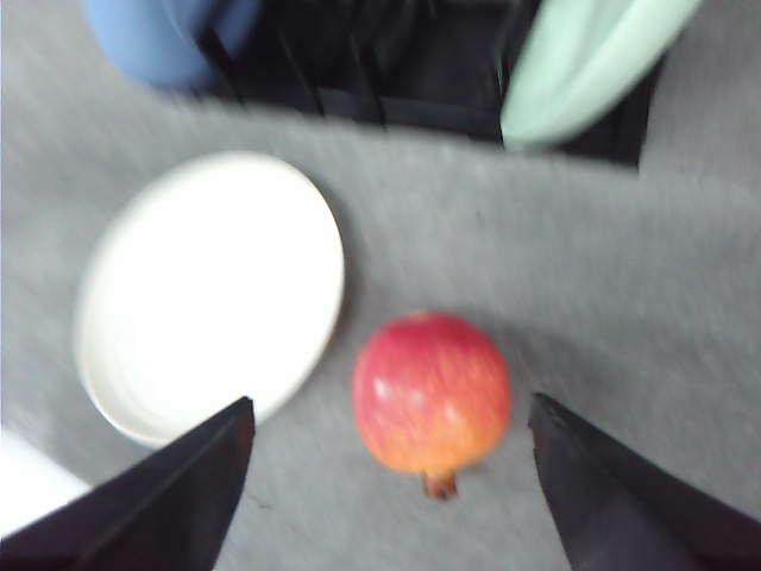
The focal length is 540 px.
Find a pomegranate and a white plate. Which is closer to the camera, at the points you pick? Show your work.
Pomegranate: pixel (432, 386), depth ≈ 23.3 cm
White plate: pixel (212, 290), depth ≈ 38.3 cm
Comparison: 23.3 < 38.3
Closer: pomegranate
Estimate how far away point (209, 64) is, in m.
0.41
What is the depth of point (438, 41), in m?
0.38
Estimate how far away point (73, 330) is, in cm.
41.4
